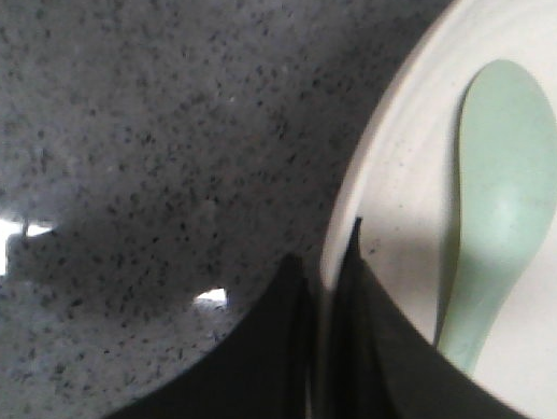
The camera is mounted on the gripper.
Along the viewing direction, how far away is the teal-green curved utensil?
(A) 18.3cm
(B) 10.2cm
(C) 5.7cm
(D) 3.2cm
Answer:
A
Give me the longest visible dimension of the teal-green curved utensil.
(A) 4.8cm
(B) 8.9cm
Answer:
B
